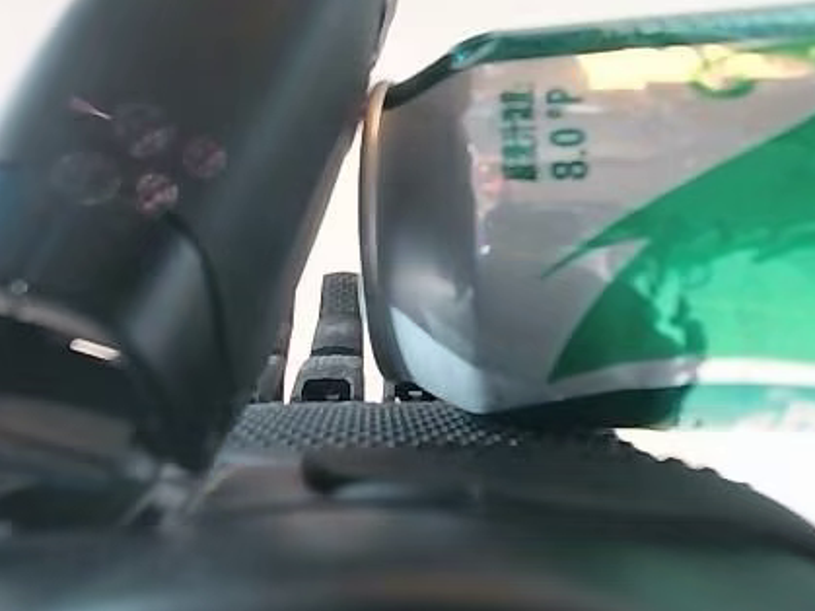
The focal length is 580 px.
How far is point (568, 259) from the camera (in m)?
0.07
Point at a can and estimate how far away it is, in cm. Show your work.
Position in the image: (697, 226)
Edge pixels: (683, 16), (683, 425)
Size in the image = 425 − 16 = 409 px
Real size ≈ 5.3 cm
Distance from the camera = focal length × real size ÷ size in the image = 580 × 5.3 ÷ 409 = 7.5 cm
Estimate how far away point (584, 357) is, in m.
0.07
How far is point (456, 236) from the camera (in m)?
0.08
